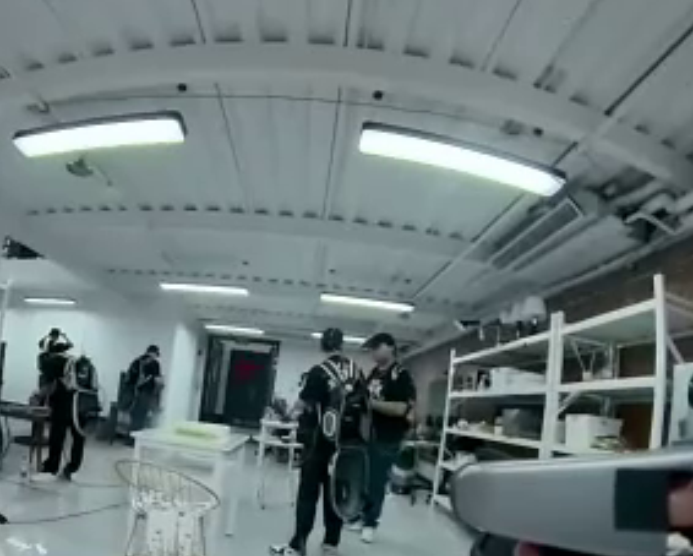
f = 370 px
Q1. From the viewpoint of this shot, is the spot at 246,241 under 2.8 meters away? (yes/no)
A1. no

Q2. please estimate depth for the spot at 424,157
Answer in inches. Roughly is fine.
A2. about 87 inches

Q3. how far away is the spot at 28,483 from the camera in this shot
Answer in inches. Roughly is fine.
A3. about 84 inches

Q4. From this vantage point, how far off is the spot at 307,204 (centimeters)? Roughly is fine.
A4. about 353 centimeters

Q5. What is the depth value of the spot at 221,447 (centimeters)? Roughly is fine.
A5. about 184 centimeters

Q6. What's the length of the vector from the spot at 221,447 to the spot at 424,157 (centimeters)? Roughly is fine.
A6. about 202 centimeters

